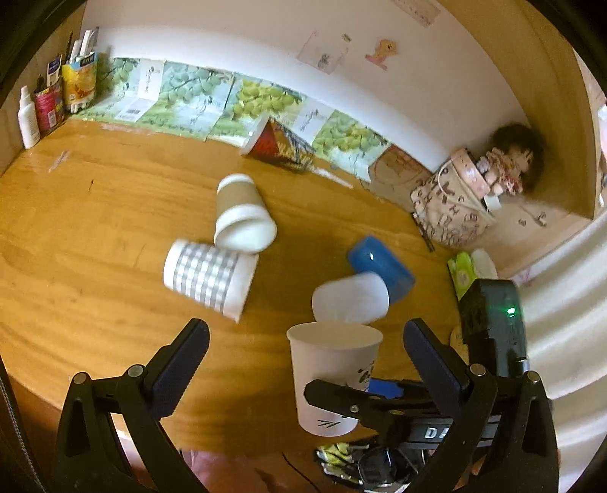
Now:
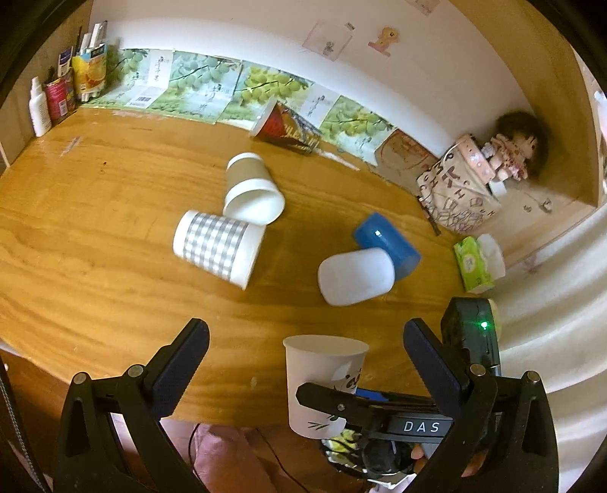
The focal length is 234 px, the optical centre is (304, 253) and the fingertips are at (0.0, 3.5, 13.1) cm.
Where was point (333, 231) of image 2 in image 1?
[326, 255]
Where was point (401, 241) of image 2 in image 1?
[395, 263]
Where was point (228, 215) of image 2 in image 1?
[219, 244]
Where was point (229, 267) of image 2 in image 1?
[221, 301]
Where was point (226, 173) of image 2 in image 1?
[216, 196]
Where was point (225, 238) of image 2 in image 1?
[217, 271]
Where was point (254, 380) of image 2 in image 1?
[250, 409]
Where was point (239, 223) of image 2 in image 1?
[231, 255]
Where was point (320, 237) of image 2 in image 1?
[313, 261]
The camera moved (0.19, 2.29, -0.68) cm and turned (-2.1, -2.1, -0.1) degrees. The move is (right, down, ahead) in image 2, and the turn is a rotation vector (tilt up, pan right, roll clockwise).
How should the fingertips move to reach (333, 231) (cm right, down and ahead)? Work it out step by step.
Match in image 1: (326, 255)
Lens distortion: small
With the camera's turn undone = (326, 255) rotated by (2.1, 2.1, 0.1) degrees = (335, 246)
Shift in y = 246 - 231 = 15 px
Pixels from centre = 246 - 253 = -7 px
Depth = (focal length * move down - pixels from centre * move ahead) / shift = (234 * 2.29 - (-7) * (-0.68)) / 15 = (535.86 - 4.76) / 15 = 531.1 / 15 = 35.4 cm
Right of the camera = (x - centre x) * depth / focal length = (333 - 304) * 35.4 / 234 = 4.4 cm
Down from the camera = (y - centre y) * depth / focal length = (231 - 253) * 35.4 / 234 = -3.3 cm
From the fingertips = (right, down, depth) - fingertips = (4.4, -3.3, 35.4) - (0.0, 3.5, 13.1) = (4.4, -6.8, 22.3) cm
Would the fingertips close on that exact spot? no
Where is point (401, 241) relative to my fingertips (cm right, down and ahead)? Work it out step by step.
Match in image 1: (395, 263)
Lens distortion: too large to triangulate
Depth by eye: about 32.2 cm
Right of the camera: about 14.3 cm
Down from the camera: about -1.8 cm
From the fingertips = (right, down, depth) - fingertips = (14.3, -1.8, 32.2) - (0.0, 3.5, 13.1) = (14.3, -5.3, 19.1) cm
Would the fingertips close on that exact spot? no
